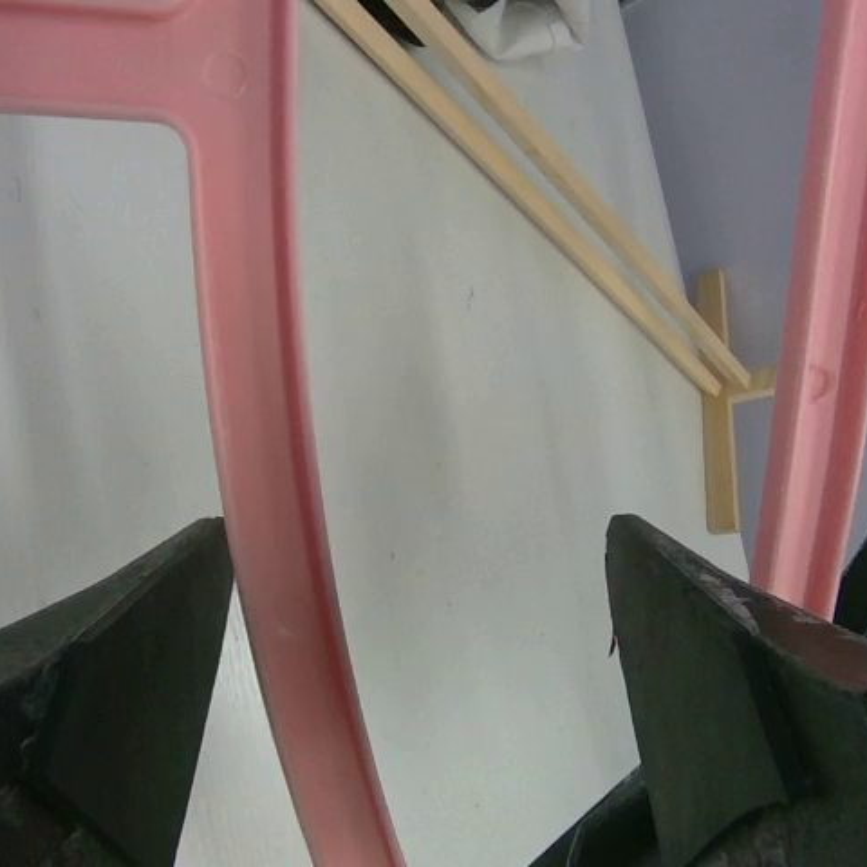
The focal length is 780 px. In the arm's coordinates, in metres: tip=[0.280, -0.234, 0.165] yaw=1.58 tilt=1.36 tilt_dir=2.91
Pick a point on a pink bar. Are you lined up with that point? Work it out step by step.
Pink bar: at (828, 326)
Spot straight below the gripper: (55, 614)
Offset right in the picture ≈ 0.027 m
Offset up in the picture ≈ 0.030 m
Picture right, in the arm's axes = (cos(yaw), sin(yaw)) = (cos(1.58), sin(1.58)) = (-0.009, 1.000)
Picture up, in the arm's axes = (-sin(yaw), cos(yaw)) = (-1.000, -0.009)
Move = offset right × picture right + offset up × picture up = 0.027 × (-0.009, 1.000) + 0.030 × (-1.000, -0.009) = (-0.030, 0.027) m
Goal = tip + move = (0.280, -0.234) + (-0.030, 0.027) = (0.250, -0.207) m
Distance to move = √((-0.030)² + 0.027²) = 0.040 m
Lined up (within 0.02 m)? 0.040 ≥ 0.02, so no
